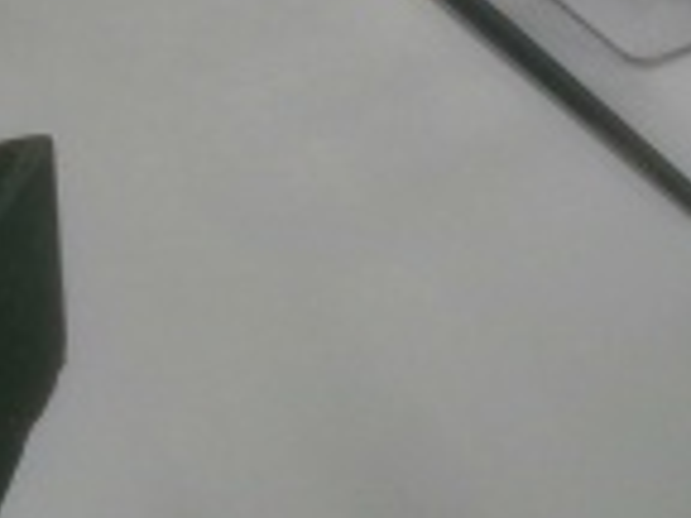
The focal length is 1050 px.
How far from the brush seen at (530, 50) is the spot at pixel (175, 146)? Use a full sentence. Measured in 3D, the distance from the spot at pixel (175, 146) to the brush seen at (530, 50) is 10.5 cm.
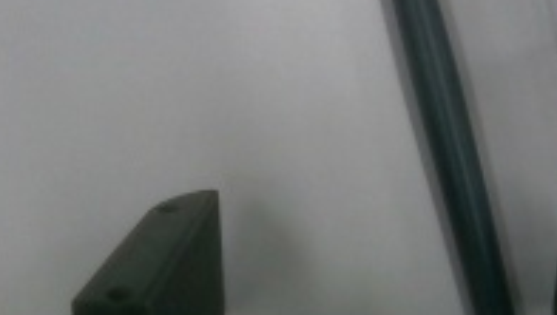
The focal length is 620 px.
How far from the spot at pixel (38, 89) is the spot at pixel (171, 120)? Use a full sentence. Measured in 3D, the distance from the spot at pixel (171, 120) to the spot at pixel (38, 89) is 2.4 cm.
